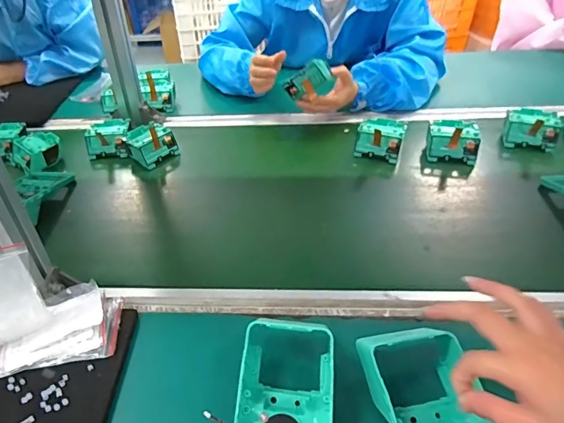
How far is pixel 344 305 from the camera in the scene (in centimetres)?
50.5

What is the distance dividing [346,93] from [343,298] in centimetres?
41.5

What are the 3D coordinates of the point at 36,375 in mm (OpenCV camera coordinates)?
(-249, 166, 409)

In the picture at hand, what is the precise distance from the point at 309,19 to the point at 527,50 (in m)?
0.54

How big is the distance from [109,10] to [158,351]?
0.57 metres

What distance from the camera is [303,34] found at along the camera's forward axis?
3.182ft

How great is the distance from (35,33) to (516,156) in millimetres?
1019

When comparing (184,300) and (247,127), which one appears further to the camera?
(247,127)

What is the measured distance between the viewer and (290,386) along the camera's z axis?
1.374ft

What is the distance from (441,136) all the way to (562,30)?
0.57m

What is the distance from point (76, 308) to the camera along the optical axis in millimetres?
463

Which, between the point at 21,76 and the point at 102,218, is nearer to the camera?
the point at 102,218

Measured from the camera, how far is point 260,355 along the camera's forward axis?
17.02 inches

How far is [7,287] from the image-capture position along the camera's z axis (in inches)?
16.43

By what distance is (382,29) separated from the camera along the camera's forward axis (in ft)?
3.12

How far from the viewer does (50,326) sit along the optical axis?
17.41 inches

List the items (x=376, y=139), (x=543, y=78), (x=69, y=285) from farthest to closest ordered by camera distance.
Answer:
(x=543, y=78) > (x=376, y=139) > (x=69, y=285)

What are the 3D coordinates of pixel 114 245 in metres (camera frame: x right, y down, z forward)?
(-0.256, 0.052, 0.625)

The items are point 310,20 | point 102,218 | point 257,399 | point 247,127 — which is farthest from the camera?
point 310,20

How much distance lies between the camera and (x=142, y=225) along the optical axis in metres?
0.67

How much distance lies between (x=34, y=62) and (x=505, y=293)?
105.5 cm

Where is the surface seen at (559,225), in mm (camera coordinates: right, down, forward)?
(370, 18, 620)

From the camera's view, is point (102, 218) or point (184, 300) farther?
point (102, 218)
